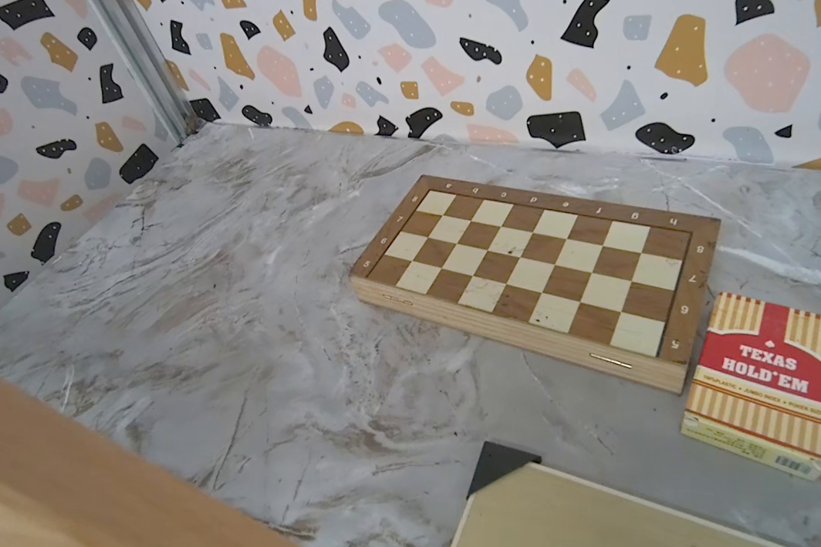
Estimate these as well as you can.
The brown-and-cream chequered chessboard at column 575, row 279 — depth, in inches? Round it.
14 in
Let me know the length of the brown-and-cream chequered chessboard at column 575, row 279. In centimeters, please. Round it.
24 cm
